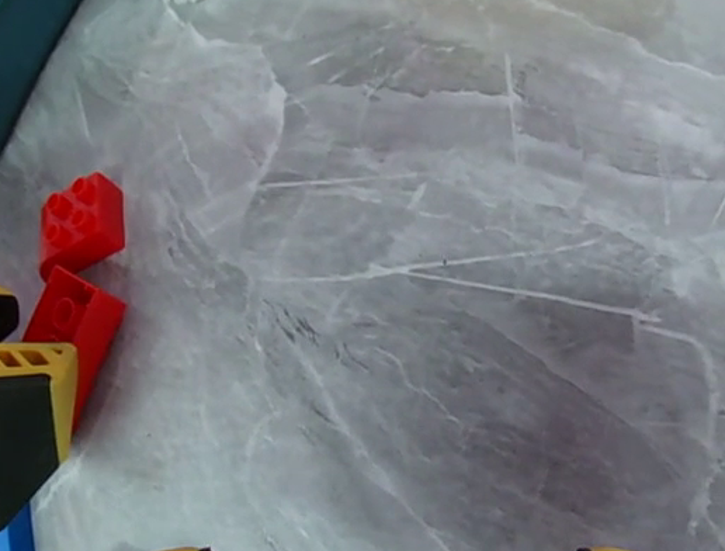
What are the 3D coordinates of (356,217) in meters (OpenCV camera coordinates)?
(-0.002, -0.021, 0.212)

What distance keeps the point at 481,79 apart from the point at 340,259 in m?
0.089

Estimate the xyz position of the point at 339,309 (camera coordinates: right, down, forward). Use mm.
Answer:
(-8, 12, 201)

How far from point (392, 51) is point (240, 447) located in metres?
0.167

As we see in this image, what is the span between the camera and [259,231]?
22.2 centimetres

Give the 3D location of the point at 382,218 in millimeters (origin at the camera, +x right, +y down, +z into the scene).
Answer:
(7, -20, 209)

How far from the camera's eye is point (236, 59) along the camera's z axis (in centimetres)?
26.1

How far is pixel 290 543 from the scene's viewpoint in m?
0.178

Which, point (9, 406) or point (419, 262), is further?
point (419, 262)

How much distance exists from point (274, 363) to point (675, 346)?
132mm

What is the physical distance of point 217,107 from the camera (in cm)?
25.4

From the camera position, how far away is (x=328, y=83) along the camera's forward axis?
0.783 feet

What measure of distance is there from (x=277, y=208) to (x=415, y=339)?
7.5 cm

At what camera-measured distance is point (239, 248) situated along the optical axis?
222 mm

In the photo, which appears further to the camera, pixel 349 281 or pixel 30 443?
pixel 349 281

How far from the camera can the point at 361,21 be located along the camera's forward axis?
24.7 cm

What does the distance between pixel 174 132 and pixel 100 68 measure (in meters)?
0.092

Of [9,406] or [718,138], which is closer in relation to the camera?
[9,406]

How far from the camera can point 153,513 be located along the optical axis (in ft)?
0.638

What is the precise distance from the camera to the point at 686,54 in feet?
0.645

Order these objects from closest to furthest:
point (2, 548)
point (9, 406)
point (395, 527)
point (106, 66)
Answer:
point (9, 406)
point (395, 527)
point (2, 548)
point (106, 66)

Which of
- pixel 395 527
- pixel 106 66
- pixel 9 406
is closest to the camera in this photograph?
pixel 9 406

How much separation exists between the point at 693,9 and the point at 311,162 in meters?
0.177
